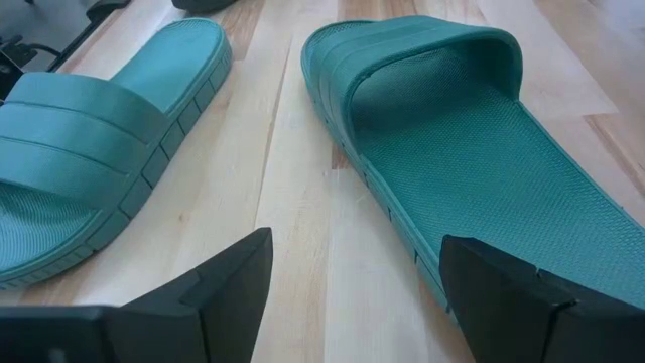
Determine the axial distance between the fingertips and the teal slide located at (x=93, y=131). Roughly is fine. Approx. 0.09 meters.
I need to center on the teal slide located at (x=93, y=131). Shift left or right? Left.
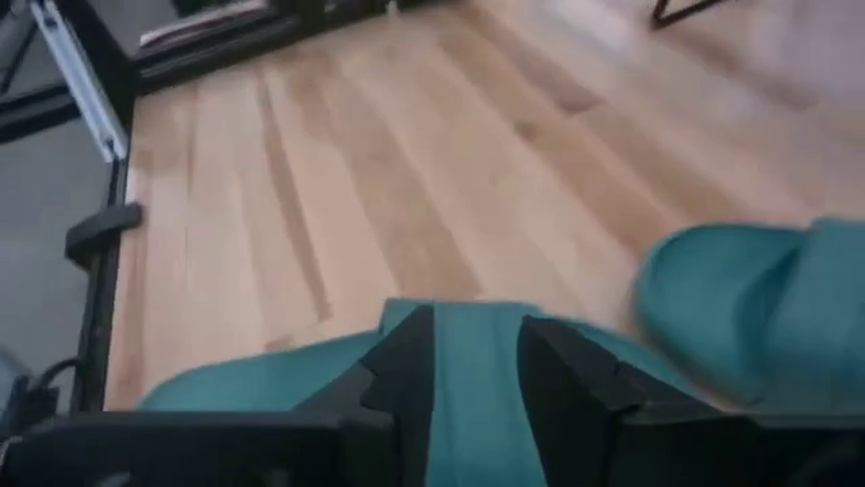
Determine the axial distance between the fingertips and the teal slide located at (x=749, y=292). Roughly is fine. Approx. 0.09 meters.
I need to center on the teal slide located at (x=749, y=292). Shift left or right? Right.
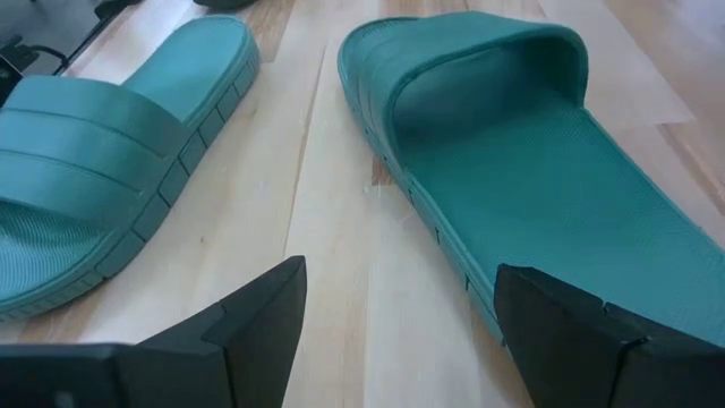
Determine the axial distance between the fingertips and the ribbed sole located at (x=119, y=256). Roughly is fine. Approx. 0.08 meters.
I need to center on the teal slide located at (x=104, y=142). Shift left or right? Left.
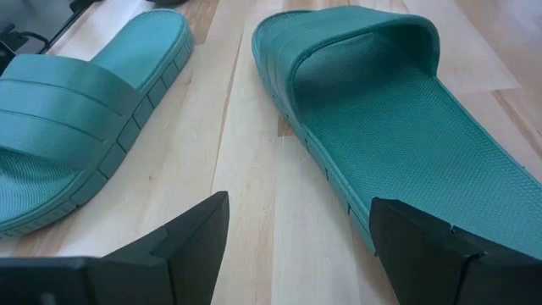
Determine the axial distance between the fingertips and the ribbed strap located at (x=69, y=102). Roughly is fine. Approx. 0.09 meters.
I need to center on the ribbed strap located at (x=69, y=102). Shift left or right? Left.
